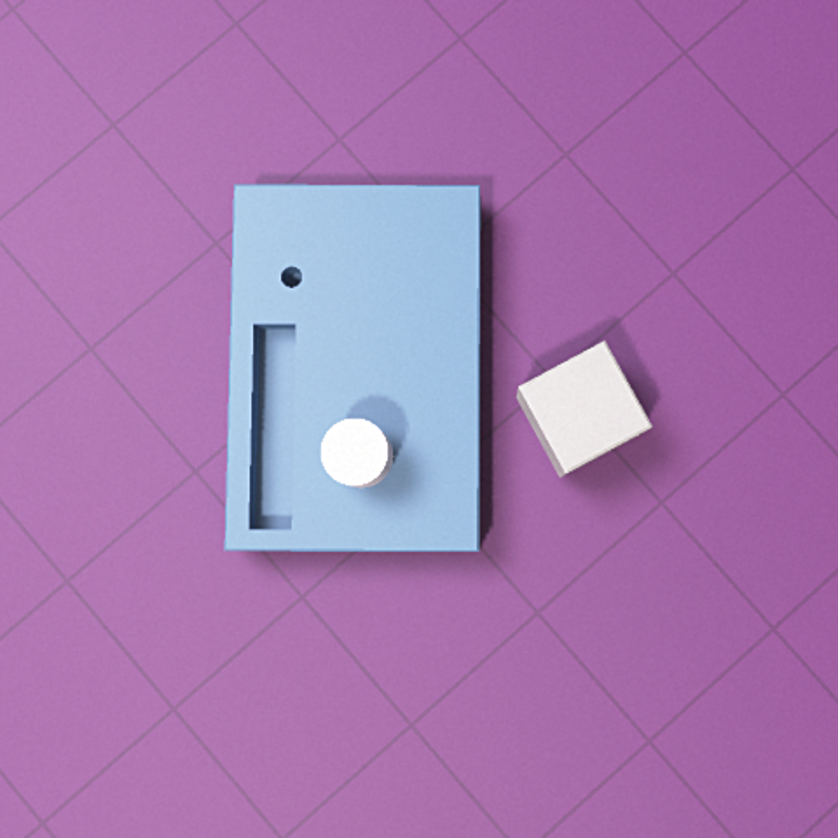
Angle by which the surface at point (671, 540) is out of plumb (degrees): 90
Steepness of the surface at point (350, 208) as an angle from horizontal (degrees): 0
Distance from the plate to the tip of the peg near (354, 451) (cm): 1.6
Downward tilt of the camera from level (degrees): 83
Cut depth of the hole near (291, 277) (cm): 0.8
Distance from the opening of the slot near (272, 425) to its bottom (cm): 0.8
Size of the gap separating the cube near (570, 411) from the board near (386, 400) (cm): 1.0
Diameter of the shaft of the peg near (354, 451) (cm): 1.6
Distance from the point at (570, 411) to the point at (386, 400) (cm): 4.6
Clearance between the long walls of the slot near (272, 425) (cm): 1.1
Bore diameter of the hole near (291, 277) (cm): 0.6
